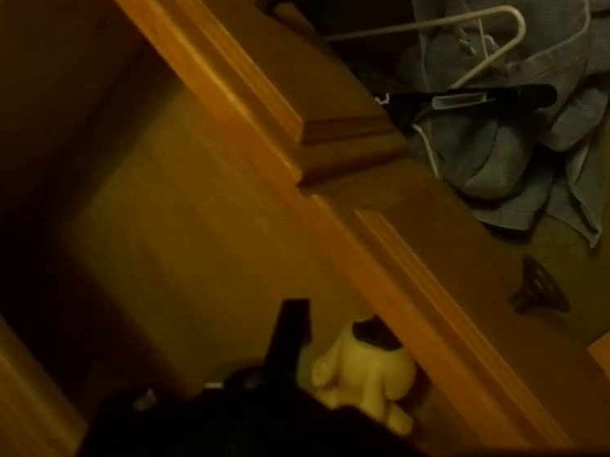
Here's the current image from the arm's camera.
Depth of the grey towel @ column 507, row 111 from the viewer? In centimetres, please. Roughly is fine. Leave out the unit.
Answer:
74
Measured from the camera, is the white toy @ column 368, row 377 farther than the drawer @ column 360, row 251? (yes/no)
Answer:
yes
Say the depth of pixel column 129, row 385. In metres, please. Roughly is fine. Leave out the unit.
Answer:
0.45
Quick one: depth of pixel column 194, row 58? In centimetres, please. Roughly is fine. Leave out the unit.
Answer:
23
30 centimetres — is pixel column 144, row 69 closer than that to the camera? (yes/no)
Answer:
no
